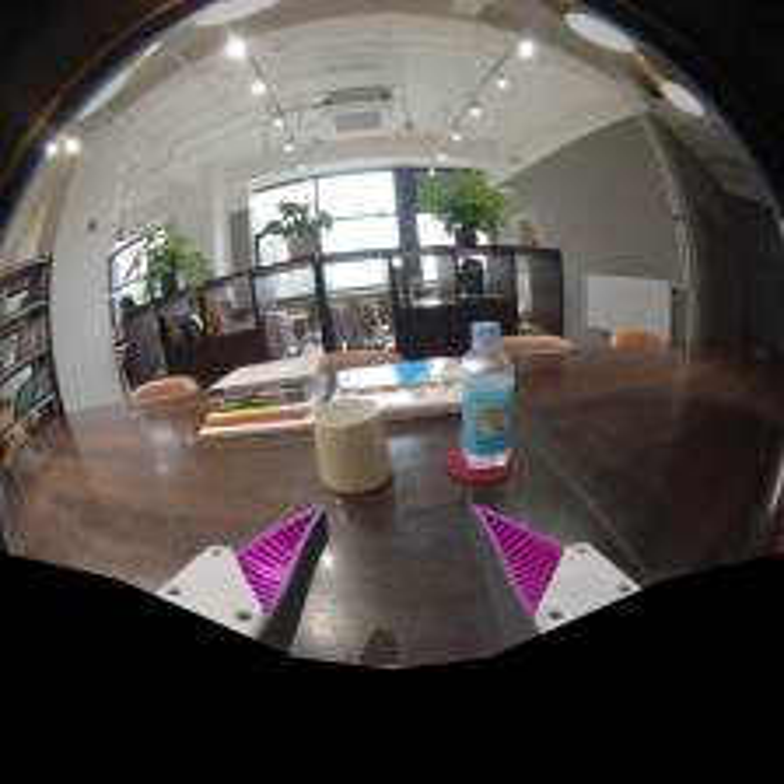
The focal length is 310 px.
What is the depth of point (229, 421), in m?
0.523
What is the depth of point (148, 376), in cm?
174.9
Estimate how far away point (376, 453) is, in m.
0.342
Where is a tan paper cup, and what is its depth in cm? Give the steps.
Position in the image: (351, 449)
Opposite edges: (316, 452), (385, 440)
Apparent span = sqrt((385 - 316)**2 + (452 - 440)**2) = 70 px
True span ~ 8.0 cm
Depth = focal length * true span / apparent span = 310 * 8.0 / 70 = 35.4 cm
